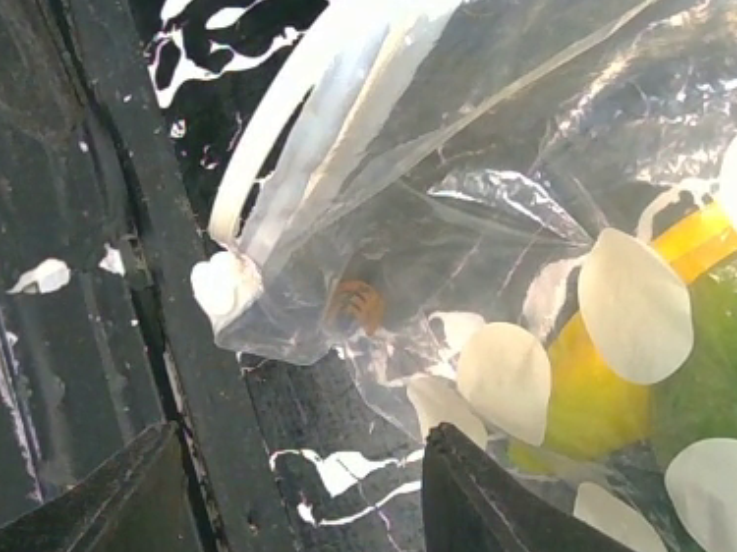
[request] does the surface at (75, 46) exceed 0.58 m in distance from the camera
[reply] no
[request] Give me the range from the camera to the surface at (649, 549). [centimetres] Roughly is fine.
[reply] The surface at (649, 549) sits about 16 cm away.
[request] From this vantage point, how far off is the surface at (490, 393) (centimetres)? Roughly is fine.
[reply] 19 cm.
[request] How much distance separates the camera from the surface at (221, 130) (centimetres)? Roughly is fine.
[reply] About 30 cm from the camera.
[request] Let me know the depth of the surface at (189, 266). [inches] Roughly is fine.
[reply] The camera is 12 in from the surface at (189, 266).
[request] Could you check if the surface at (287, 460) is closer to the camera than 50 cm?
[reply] yes
